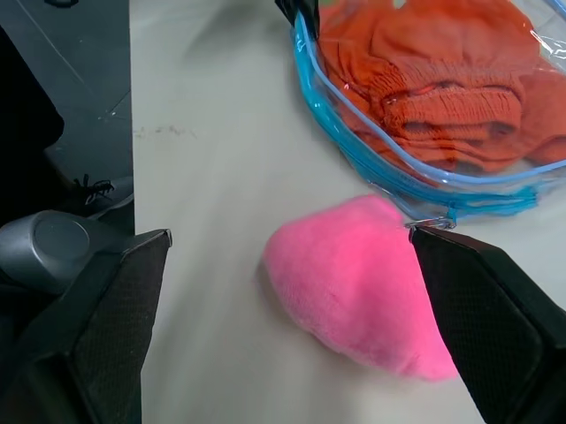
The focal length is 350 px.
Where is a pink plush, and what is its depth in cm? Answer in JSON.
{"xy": [342, 265], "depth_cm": 14.7}
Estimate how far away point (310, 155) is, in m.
0.241
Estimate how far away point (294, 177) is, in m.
0.234
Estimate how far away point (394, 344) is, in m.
0.134
